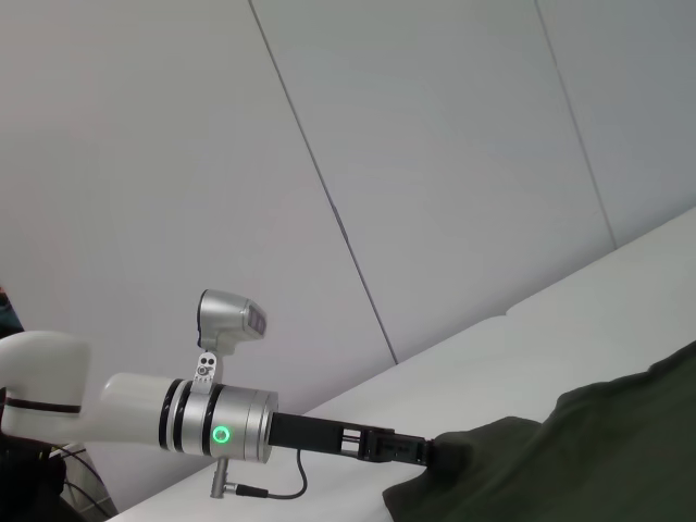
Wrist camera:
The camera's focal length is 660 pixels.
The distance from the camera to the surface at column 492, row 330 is 87.9 centimetres.
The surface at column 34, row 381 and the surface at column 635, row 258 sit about 76.3 centimetres from each other.
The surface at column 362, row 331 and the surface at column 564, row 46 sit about 49.9 centimetres from each other.
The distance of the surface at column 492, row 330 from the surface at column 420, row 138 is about 27.6 centimetres.
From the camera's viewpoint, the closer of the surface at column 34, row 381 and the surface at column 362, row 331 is the surface at column 34, row 381.
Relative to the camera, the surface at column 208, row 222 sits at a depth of 81.7 centimetres.
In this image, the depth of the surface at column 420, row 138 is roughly 89.5 centimetres.
